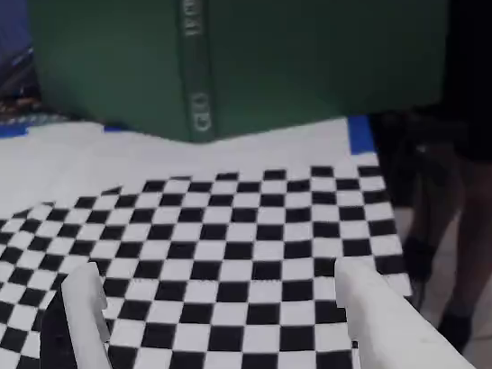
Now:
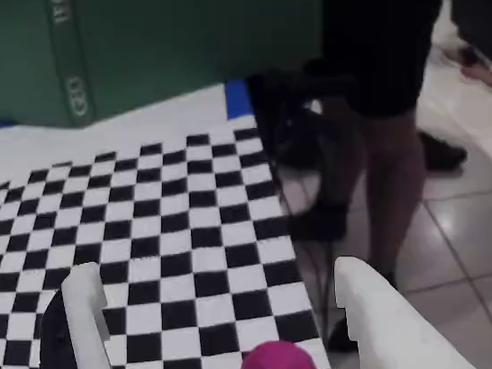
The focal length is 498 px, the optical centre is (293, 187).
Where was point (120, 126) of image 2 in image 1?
[241, 147]
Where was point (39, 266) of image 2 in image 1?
[151, 276]
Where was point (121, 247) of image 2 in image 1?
[241, 267]
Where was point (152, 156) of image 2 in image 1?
[277, 181]
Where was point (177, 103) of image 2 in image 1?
[299, 132]
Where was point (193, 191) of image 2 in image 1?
[317, 221]
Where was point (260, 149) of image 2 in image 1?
[383, 188]
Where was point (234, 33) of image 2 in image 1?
[361, 70]
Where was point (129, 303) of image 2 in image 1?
[248, 323]
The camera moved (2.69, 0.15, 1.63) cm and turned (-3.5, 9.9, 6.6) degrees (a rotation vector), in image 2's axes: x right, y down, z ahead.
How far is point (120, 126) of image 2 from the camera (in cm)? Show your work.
Same point in image 1: (241, 147)
Lens distortion: too large to triangulate
Estimated depth ≈ 43.1 cm
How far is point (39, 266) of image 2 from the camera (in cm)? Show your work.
Same point in image 1: (151, 276)
Lens distortion: too large to triangulate
Estimated depth ≈ 28.0 cm
